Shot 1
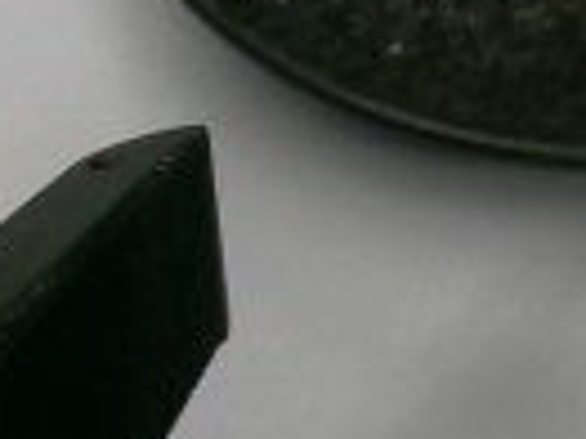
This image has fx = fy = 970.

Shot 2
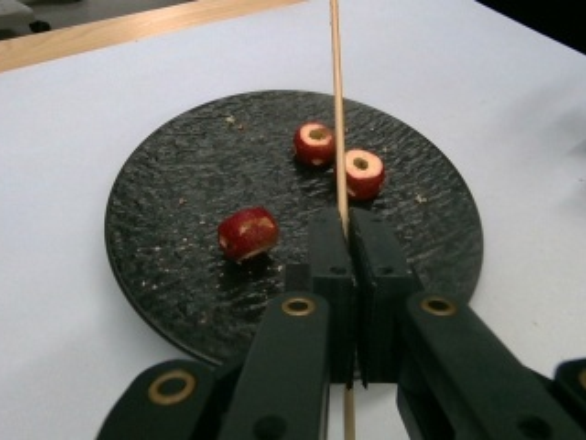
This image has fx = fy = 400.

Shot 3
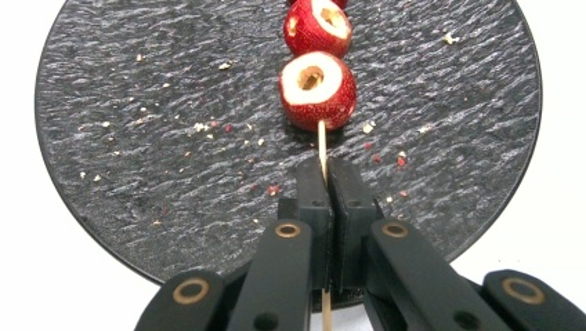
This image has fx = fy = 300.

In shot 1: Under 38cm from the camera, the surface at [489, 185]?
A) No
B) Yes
B)
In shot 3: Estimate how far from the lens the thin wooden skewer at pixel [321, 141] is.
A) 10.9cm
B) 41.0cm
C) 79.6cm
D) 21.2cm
A)
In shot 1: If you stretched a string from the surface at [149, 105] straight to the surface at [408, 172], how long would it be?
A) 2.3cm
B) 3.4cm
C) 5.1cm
C)
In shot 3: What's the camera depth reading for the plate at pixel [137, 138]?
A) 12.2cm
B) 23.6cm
A)
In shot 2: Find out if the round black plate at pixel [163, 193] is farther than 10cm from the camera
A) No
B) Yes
B)
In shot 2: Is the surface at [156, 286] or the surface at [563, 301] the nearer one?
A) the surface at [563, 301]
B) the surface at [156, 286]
B)
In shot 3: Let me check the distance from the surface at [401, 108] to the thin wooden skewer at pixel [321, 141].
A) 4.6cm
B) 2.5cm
A)
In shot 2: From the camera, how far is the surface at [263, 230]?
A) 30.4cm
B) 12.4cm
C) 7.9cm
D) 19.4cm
D)
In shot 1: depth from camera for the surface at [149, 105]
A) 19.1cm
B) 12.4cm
A)
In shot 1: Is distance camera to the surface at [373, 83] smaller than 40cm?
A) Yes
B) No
A)
